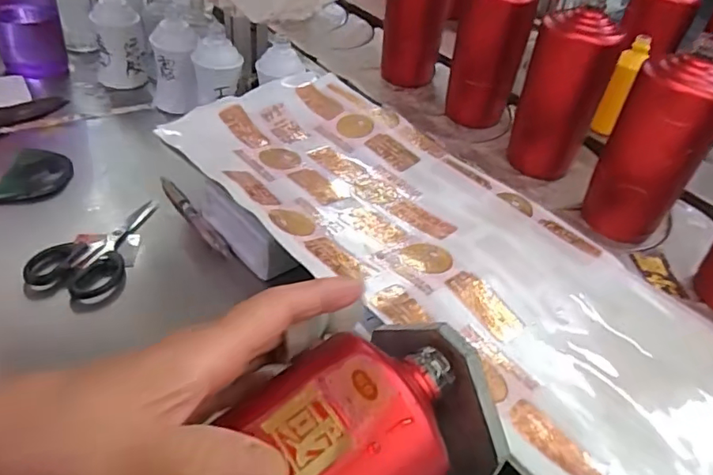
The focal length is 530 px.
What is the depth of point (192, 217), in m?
0.50
